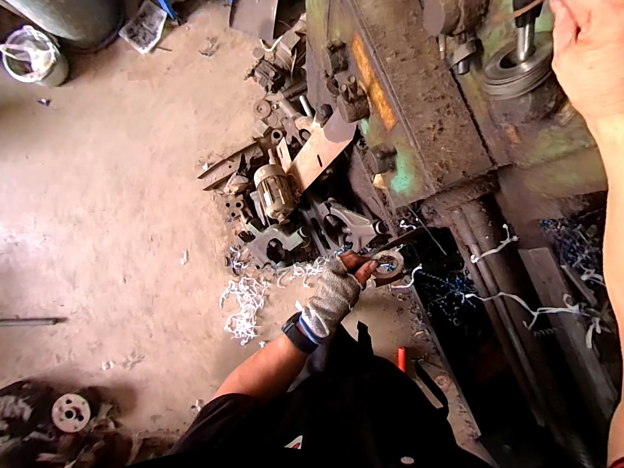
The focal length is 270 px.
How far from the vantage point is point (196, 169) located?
4.714 ft

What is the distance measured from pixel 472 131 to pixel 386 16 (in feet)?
0.924

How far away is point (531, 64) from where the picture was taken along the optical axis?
1.117 ft

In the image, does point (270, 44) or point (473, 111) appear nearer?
point (473, 111)

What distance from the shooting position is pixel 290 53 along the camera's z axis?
1268 millimetres

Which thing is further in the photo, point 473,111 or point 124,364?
point 124,364

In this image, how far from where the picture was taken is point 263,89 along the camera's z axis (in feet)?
4.513

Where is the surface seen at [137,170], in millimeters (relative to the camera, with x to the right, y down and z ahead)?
(-890, -326, 1394)

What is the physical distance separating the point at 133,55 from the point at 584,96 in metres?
1.874

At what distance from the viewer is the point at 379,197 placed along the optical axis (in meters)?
0.938

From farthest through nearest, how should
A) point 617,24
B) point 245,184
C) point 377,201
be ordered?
point 245,184 → point 377,201 → point 617,24

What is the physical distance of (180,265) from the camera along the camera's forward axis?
4.586 feet

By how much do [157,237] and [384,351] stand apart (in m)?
1.295

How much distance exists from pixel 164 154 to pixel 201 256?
55.6 centimetres

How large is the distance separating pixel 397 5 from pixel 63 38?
5.850ft

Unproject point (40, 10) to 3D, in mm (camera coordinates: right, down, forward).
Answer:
(-1204, -993, 1212)

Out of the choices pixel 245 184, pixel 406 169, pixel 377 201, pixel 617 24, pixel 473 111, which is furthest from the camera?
pixel 245 184

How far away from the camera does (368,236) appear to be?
105.4 centimetres

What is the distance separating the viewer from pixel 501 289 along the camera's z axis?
0.638m

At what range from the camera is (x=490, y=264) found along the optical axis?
65.1 centimetres

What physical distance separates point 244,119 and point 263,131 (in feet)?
0.412

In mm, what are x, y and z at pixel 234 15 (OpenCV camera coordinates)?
(-409, -1146, 1434)

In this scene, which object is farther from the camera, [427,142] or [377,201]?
[377,201]
